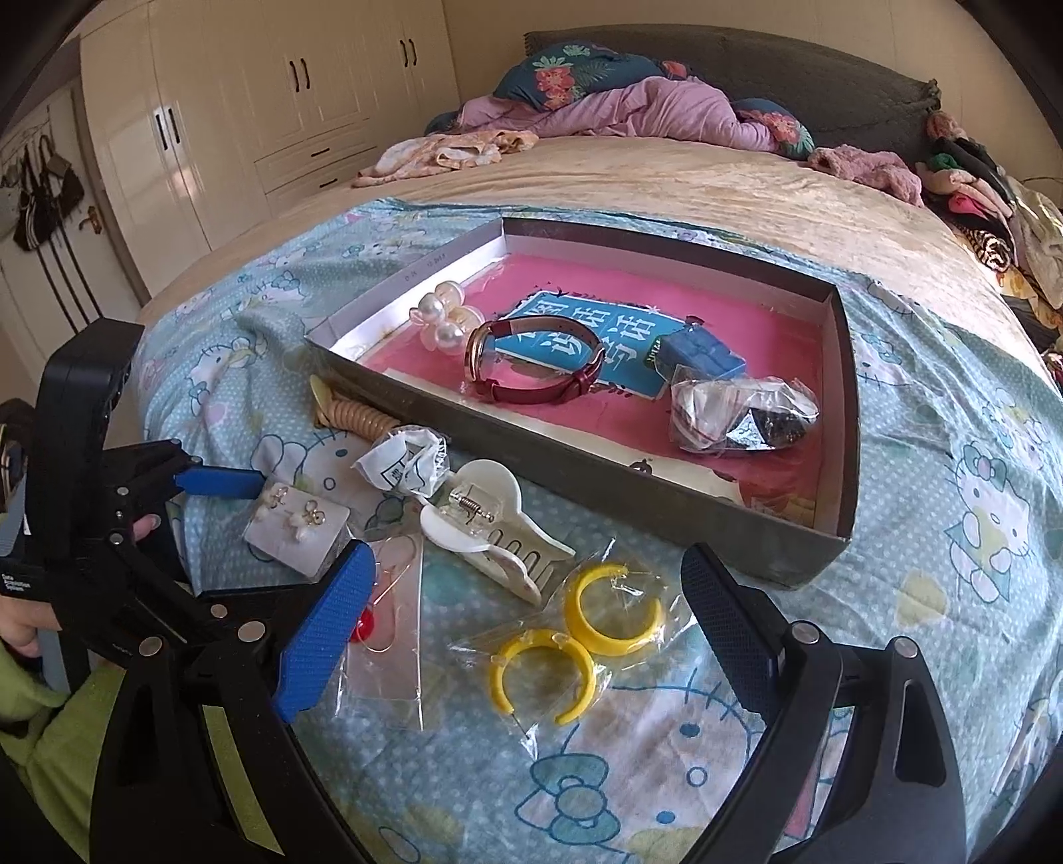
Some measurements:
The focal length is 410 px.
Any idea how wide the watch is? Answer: 71 millimeters
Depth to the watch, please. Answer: 204 millimeters
